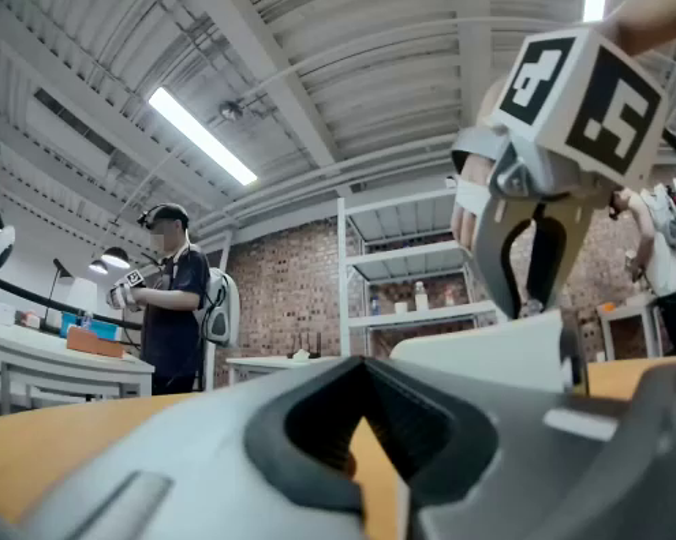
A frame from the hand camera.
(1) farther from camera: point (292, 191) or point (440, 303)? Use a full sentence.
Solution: Of the two, point (292, 191) and point (440, 303), the farther is point (292, 191).
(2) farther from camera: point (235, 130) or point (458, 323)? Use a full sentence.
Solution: Of the two, point (235, 130) and point (458, 323), the farther is point (235, 130).
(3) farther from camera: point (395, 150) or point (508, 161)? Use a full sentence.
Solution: Of the two, point (395, 150) and point (508, 161), the farther is point (395, 150).
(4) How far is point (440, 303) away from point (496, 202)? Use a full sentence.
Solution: Going straight from point (440, 303) to point (496, 202) covers 1.58m.
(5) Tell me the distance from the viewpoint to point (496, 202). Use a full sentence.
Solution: By my estimate, point (496, 202) is 0.10m from the camera.
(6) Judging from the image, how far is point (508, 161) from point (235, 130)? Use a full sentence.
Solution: Measured point to point, point (508, 161) and point (235, 130) are 2.25m apart.
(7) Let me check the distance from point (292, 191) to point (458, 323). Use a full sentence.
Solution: A straight line from point (292, 191) to point (458, 323) would be 1.91m long.
